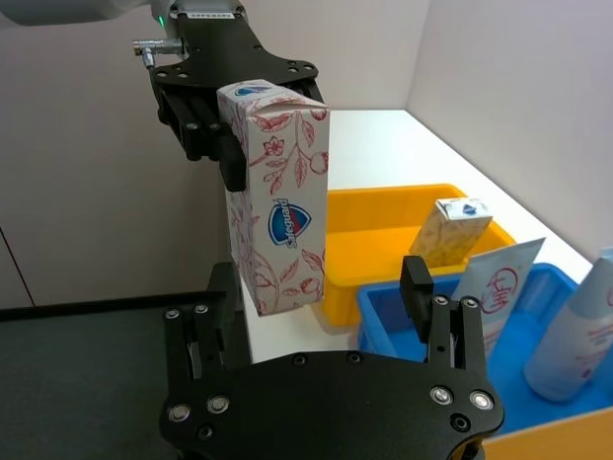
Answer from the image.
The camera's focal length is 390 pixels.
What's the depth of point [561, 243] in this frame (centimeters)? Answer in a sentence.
The distance from the camera to point [561, 243] comes out to 59.3 centimeters.
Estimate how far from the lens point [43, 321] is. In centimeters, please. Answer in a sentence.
Seen from the camera, point [43, 321] lies at a depth of 129.3 centimeters.
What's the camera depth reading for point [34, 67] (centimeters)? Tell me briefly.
The distance from the camera to point [34, 67] is 81.7 centimeters.
